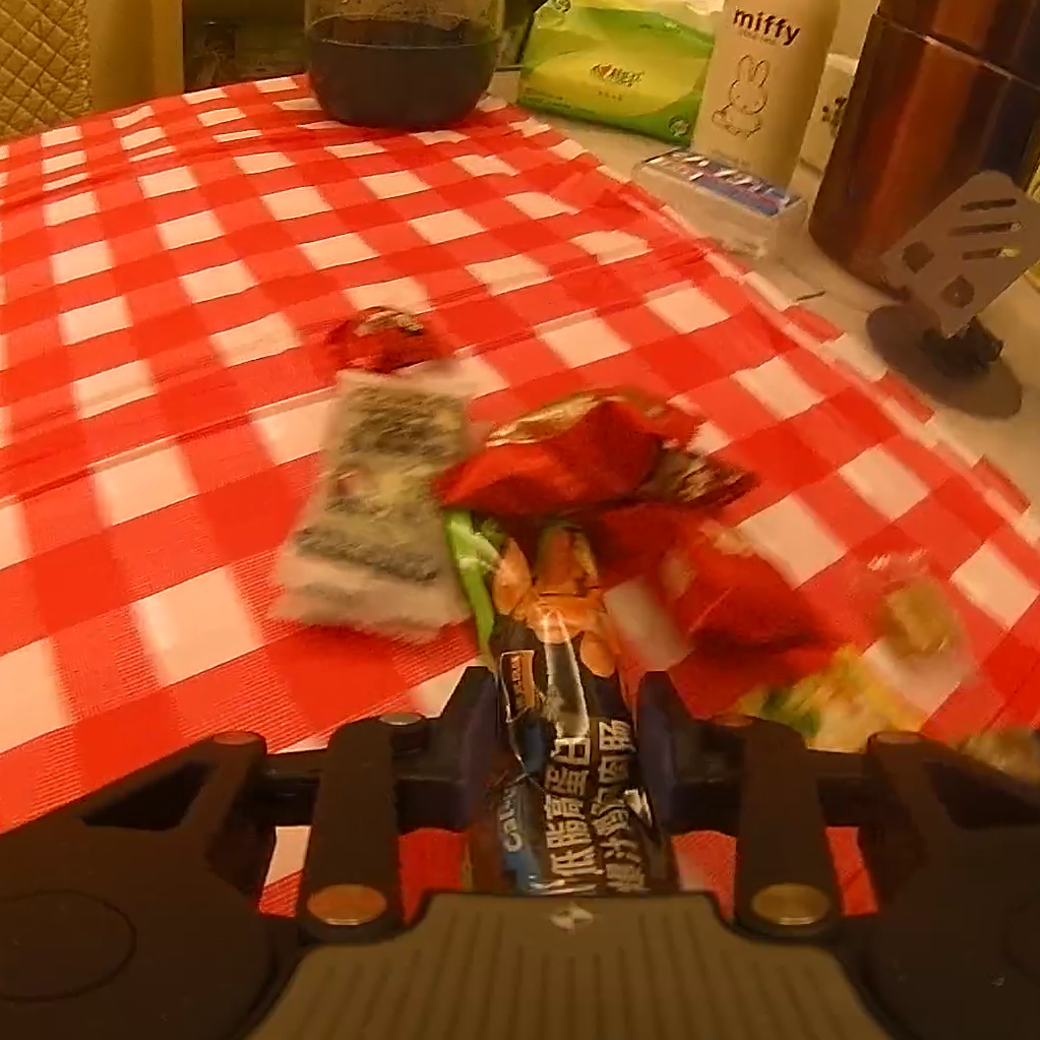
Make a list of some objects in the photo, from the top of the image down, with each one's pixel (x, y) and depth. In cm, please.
red candy wrapper: [380, 340]; 24.9 cm
red candy wrapper: [577, 452]; 18.8 cm
clear tea bag packet: [367, 549]; 18.2 cm
red candy wrapper: [715, 587]; 18.1 cm
yellow snack packet: [839, 707]; 18.0 cm

